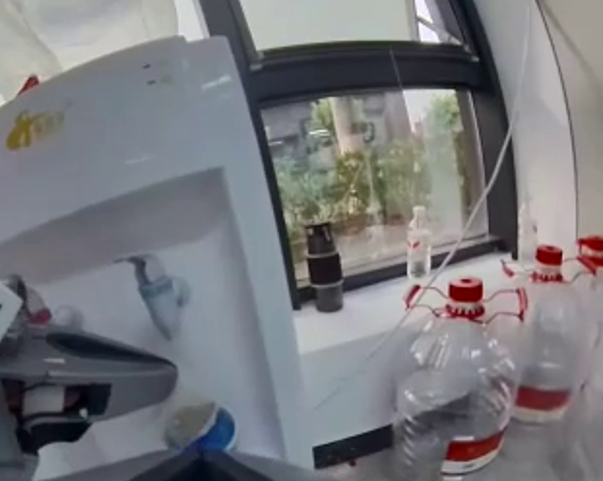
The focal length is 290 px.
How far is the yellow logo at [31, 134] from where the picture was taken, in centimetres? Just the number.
15.2
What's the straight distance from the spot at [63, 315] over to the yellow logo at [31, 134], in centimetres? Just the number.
14.9
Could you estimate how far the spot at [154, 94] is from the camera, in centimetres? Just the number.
17.5
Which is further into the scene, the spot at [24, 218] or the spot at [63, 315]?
spot at [63, 315]
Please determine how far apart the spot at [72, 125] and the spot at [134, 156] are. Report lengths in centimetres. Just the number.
5.2
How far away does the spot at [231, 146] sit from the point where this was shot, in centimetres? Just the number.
19.7
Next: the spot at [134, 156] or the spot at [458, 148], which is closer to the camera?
spot at [134, 156]
